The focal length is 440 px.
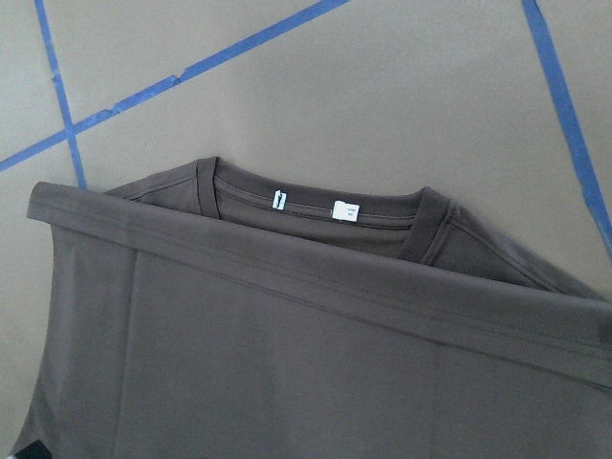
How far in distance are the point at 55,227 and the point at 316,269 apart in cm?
26.4

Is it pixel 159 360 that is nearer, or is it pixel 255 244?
pixel 255 244

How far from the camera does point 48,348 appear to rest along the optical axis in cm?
42.6

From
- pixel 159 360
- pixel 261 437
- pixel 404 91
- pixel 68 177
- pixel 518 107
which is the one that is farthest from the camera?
pixel 68 177

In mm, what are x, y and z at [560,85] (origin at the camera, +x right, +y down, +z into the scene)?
(158, -89, 276)

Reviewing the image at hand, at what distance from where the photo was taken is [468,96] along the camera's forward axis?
0.294 metres

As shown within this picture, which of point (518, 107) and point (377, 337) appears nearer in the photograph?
point (518, 107)

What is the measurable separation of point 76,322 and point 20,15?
0.308 metres

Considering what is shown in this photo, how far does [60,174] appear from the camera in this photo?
41.7cm

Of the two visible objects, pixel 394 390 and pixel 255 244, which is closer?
pixel 394 390

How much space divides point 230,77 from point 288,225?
0.128 meters

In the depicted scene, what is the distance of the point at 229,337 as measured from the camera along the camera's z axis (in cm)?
35.5

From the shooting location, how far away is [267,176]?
13.63 inches

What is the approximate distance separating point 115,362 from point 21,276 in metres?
0.138

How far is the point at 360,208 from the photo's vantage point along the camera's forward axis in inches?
12.61

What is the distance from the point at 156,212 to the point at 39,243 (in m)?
0.141

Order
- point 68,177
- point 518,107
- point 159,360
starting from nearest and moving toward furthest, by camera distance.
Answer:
point 518,107, point 159,360, point 68,177

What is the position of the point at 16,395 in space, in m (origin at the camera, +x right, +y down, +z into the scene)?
(-0.292, 0.168, 0.442)

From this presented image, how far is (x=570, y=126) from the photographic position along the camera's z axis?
0.900 ft

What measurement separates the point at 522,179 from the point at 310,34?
0.184 metres

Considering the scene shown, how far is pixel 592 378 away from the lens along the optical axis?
0.259 metres

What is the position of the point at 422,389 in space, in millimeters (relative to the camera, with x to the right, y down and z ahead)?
(79, 112, 305)

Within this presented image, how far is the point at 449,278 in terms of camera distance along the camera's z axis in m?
0.289
